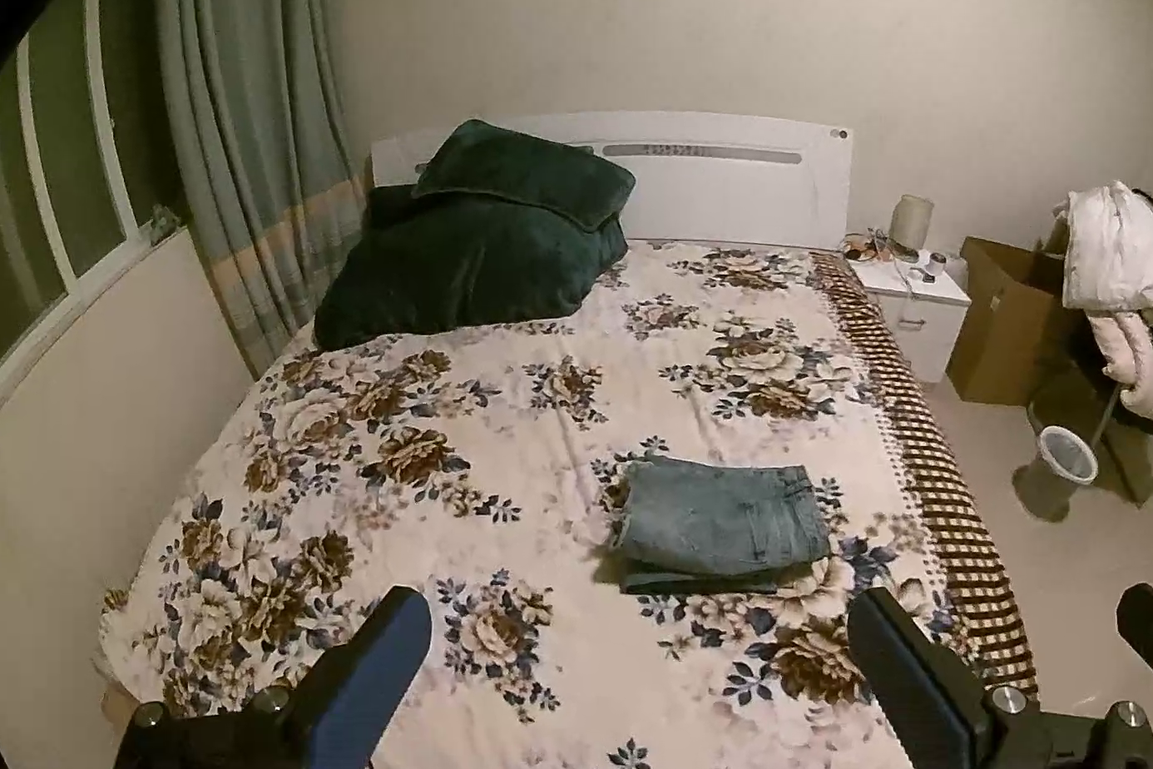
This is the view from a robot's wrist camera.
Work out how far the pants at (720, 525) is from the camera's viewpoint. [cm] 76.1
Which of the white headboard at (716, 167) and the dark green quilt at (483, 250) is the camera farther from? white headboard
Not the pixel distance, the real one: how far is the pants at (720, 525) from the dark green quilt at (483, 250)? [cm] 99.7
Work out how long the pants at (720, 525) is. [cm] 32.1
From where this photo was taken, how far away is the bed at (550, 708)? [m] 0.624
